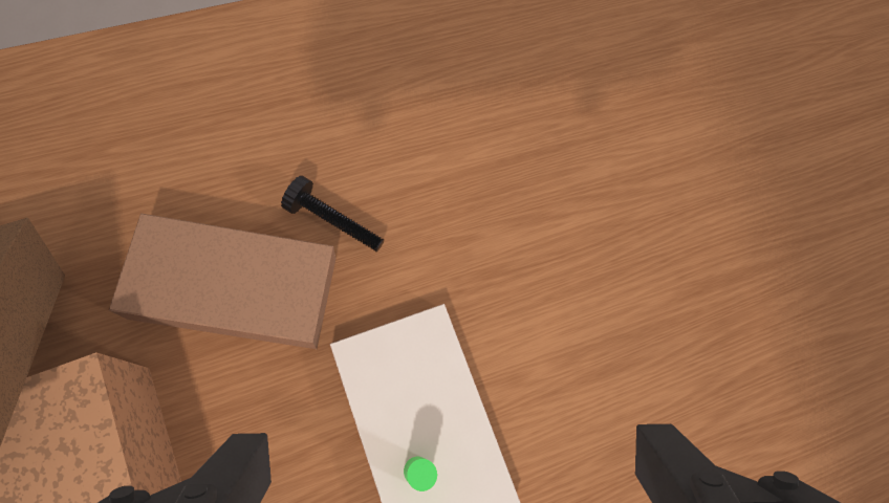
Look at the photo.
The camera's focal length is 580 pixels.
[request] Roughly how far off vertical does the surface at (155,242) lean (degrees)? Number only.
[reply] 90
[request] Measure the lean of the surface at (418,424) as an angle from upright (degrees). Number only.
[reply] 90
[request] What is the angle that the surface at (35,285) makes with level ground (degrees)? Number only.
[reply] 90
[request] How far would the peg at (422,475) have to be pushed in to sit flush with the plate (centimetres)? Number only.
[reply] 3
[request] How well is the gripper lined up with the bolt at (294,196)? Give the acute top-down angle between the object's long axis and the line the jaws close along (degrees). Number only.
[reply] 32
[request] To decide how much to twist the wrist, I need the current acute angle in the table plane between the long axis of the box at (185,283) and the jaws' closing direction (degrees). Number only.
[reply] 9
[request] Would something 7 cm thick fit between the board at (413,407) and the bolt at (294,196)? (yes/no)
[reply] No.
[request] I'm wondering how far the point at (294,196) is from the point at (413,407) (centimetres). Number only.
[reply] 14
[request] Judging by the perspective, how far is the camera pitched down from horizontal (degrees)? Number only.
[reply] 71
